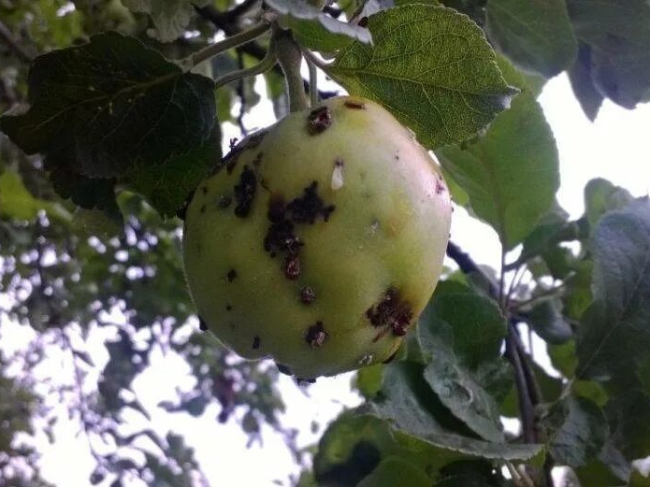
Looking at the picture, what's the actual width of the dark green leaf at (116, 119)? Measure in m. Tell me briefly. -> roughly 0.046 meters
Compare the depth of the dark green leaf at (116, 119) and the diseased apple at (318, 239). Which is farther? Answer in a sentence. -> The dark green leaf is more distant.
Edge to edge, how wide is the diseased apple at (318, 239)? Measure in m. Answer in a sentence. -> That'd be about 0.064 meters.
